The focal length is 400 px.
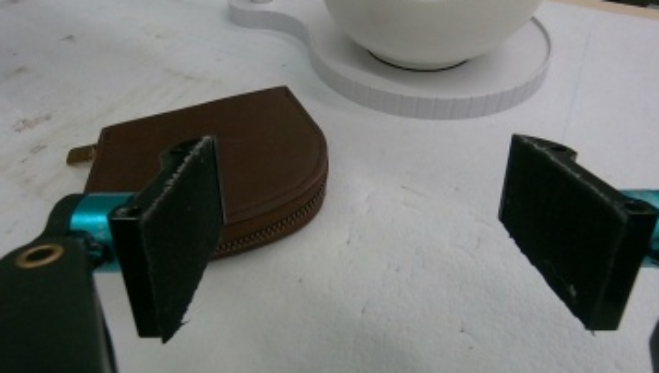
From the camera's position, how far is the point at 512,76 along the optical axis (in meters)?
0.243

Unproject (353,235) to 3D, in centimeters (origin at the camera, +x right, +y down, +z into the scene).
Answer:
(1.1, 2.2, 18.1)

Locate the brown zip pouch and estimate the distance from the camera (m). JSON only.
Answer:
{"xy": [235, 159], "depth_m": 0.177}

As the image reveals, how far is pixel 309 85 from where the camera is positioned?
0.868 feet

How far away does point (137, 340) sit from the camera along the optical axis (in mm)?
151

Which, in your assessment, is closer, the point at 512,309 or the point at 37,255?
the point at 37,255

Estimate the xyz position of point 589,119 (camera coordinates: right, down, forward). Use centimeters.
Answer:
(15.3, -4.0, 23.4)

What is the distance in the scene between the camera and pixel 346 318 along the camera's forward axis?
6.07 inches

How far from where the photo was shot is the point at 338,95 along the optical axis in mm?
257

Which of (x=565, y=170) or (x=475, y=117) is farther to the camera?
(x=475, y=117)

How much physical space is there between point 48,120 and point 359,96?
193 millimetres

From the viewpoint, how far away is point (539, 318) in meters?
0.152

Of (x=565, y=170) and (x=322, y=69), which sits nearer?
(x=565, y=170)

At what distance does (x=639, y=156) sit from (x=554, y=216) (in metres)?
0.166

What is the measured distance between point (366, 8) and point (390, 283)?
140 mm

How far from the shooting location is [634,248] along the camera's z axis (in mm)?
73

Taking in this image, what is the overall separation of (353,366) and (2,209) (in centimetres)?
18.7

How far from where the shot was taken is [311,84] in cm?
26.6
